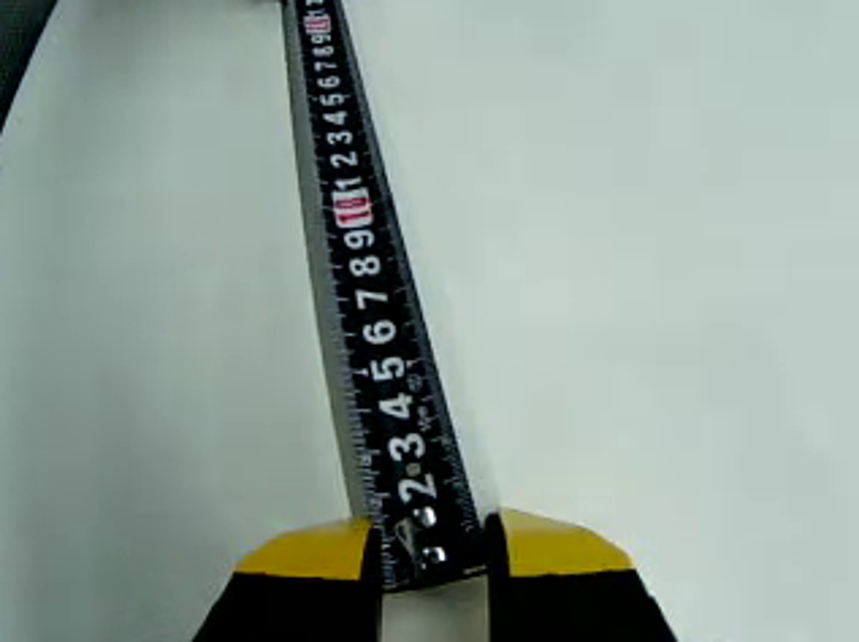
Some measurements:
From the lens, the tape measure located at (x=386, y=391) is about 5.3 inches away.
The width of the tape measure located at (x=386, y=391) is 1.0 inches.
